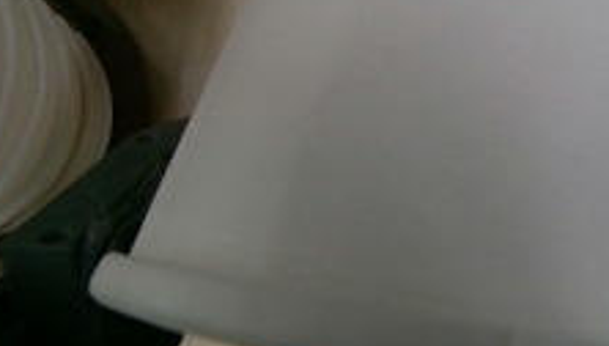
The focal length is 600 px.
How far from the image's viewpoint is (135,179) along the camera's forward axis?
8.1 cm

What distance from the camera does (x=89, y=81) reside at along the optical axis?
182 mm

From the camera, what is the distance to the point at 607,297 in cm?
5.3

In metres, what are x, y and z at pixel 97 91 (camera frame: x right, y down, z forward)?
(-0.060, -0.024, 0.187)

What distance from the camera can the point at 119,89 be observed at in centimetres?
19.7

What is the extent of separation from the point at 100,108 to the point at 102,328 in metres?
0.126

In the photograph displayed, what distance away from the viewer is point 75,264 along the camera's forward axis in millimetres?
69

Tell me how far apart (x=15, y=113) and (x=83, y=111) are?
0.036 m

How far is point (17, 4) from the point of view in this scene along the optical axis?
149 mm

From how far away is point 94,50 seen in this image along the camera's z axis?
19.7 cm

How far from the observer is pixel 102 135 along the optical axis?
190 mm

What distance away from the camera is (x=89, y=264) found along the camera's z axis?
0.071 metres

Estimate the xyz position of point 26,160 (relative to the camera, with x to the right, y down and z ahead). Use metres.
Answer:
(-0.065, -0.003, 0.155)

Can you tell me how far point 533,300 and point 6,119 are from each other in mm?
123

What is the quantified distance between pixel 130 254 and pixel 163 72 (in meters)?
0.145

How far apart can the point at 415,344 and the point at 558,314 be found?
0.046ft

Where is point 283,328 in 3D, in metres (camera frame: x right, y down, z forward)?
(-0.002, 0.015, 0.060)
